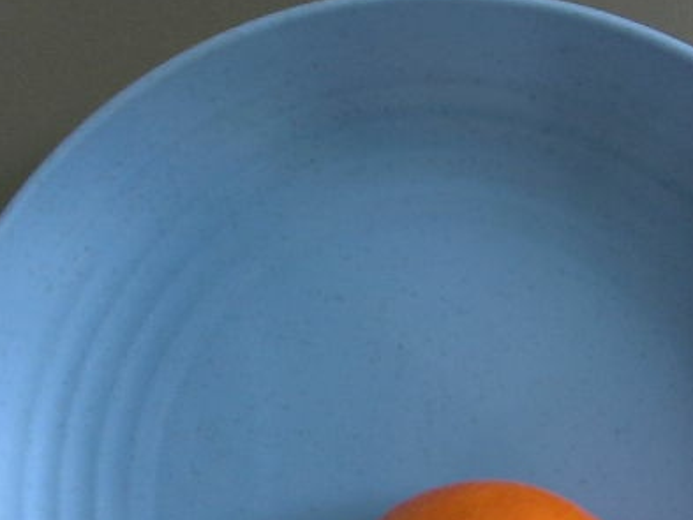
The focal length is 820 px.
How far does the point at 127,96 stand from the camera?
17.8 cm

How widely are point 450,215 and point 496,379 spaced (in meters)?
0.039

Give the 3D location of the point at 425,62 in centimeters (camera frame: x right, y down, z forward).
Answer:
(1.7, -4.3, 17.6)

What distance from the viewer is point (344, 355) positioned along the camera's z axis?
0.196 meters

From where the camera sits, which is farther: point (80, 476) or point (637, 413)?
point (80, 476)

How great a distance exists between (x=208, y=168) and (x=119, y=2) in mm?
57

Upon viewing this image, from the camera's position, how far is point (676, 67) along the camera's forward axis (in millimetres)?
156

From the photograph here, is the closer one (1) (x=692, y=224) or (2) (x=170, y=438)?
(1) (x=692, y=224)

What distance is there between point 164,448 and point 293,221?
0.210 ft

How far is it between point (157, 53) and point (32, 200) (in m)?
0.052

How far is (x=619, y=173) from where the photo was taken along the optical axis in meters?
0.177

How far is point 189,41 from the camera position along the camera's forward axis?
0.211 metres

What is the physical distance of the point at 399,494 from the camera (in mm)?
192

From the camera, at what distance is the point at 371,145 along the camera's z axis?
7.49 inches

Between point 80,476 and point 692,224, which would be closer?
point 692,224

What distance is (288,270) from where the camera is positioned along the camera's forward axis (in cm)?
19.9

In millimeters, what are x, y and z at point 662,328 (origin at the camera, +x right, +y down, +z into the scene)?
(71, 16, 178)

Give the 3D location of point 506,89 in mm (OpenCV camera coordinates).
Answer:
(35, -38, 177)

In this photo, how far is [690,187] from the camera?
0.558 ft
